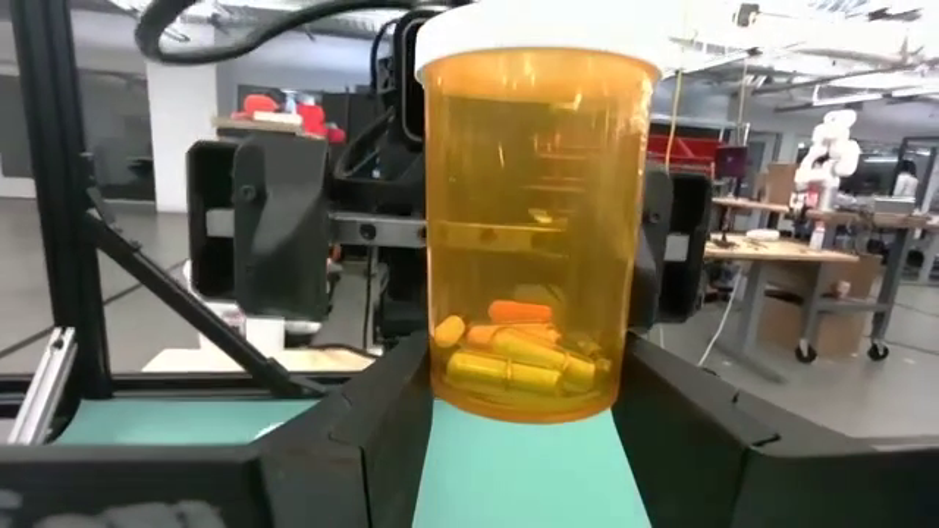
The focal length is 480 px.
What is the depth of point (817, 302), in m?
3.007
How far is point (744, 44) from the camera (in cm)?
447.4
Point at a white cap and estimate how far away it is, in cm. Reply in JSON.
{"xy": [608, 27], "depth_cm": 7.3}
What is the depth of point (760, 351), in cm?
318.3
